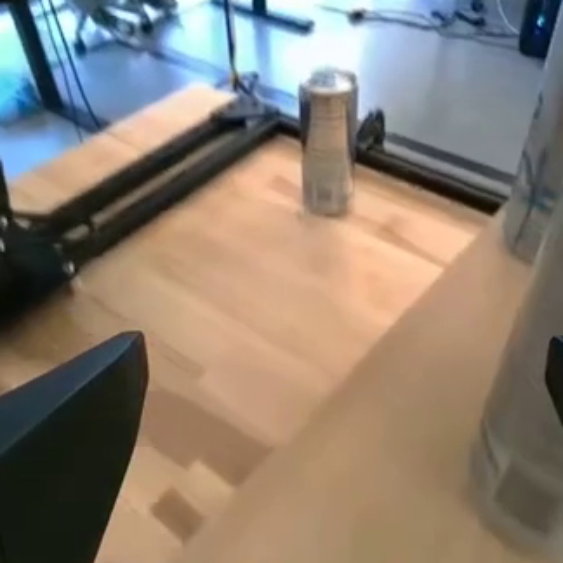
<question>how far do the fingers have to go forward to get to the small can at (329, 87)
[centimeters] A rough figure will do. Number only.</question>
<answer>42</answer>
